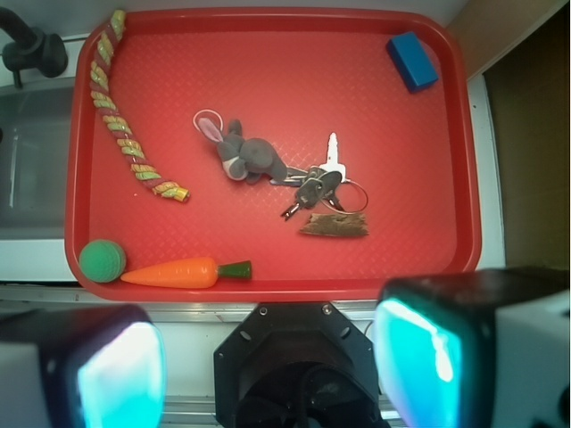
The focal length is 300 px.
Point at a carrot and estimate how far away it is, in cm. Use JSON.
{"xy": [183, 272], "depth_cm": 26.5}
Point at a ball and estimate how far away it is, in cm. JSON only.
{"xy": [102, 260], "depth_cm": 25.3}
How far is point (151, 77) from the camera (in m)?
0.30
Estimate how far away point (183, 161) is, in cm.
29.1
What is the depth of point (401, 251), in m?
0.29
